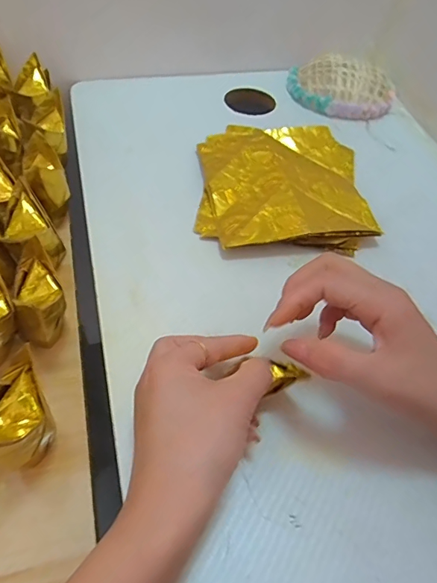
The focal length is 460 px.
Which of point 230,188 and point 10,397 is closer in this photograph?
point 10,397

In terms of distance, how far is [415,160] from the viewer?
0.482 metres

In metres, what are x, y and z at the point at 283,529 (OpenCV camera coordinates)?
(0.036, 0.132, 0.254)

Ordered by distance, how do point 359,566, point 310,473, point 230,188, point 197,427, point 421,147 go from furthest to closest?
1. point 421,147
2. point 230,188
3. point 310,473
4. point 359,566
5. point 197,427

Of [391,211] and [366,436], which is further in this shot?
[391,211]

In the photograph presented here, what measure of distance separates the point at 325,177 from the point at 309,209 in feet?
0.176

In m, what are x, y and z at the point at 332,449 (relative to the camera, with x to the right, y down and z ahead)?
(0.070, 0.098, 0.283)

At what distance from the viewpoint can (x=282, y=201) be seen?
1.294 ft

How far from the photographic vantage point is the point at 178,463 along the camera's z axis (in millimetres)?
210

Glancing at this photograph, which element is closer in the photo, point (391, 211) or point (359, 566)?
point (359, 566)

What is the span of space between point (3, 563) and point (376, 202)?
1.362 ft

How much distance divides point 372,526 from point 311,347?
11.0 cm

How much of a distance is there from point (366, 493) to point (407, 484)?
0.090 ft

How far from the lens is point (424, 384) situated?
9.43 inches

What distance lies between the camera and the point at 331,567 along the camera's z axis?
0.245 m

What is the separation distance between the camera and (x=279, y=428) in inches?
11.35

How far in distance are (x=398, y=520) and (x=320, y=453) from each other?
0.180ft

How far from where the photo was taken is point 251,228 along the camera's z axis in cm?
37.8

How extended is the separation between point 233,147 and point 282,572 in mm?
351

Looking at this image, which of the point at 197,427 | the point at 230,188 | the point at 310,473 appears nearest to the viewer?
the point at 197,427

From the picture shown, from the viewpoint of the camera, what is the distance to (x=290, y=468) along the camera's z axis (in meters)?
0.274

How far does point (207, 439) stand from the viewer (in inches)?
8.51

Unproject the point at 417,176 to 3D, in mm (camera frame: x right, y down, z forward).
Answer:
(204, -118, 468)
